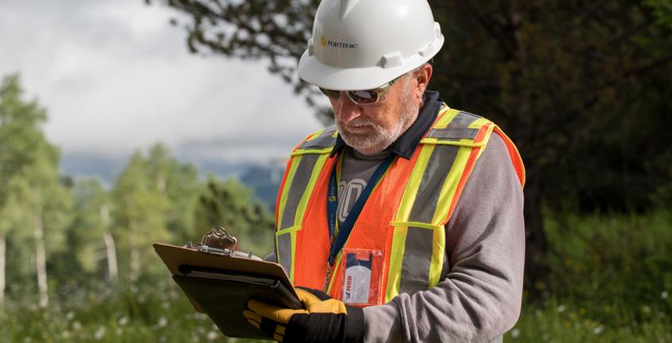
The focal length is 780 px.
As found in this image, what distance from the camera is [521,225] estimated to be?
7.72ft

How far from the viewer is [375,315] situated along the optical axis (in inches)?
87.0

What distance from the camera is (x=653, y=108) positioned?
37.6 ft

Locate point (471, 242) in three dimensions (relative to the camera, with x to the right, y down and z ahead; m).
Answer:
(0.39, 0.21, 2.26)

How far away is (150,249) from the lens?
5372 cm

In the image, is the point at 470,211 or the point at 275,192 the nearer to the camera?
the point at 470,211

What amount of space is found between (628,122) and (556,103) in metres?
4.69

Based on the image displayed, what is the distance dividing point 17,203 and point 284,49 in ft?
126

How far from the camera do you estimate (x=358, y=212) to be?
7.95 ft

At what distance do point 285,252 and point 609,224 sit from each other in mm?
10263

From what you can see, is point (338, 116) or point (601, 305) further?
point (601, 305)

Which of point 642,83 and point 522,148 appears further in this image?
point 642,83

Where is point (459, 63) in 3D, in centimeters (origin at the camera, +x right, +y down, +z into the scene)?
(123, -107, 774)

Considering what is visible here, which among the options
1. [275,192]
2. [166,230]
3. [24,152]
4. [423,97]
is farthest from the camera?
[166,230]

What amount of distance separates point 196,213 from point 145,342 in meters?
39.2

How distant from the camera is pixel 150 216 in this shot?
5141 cm

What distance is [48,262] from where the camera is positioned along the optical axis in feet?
179

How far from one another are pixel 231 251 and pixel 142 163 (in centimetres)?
6008

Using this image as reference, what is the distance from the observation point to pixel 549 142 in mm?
7203

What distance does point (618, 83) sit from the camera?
7.21 meters

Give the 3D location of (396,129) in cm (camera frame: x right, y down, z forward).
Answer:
(19, -13, 244)

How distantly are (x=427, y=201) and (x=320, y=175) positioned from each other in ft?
1.55

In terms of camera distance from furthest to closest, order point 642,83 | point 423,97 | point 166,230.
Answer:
point 166,230
point 642,83
point 423,97
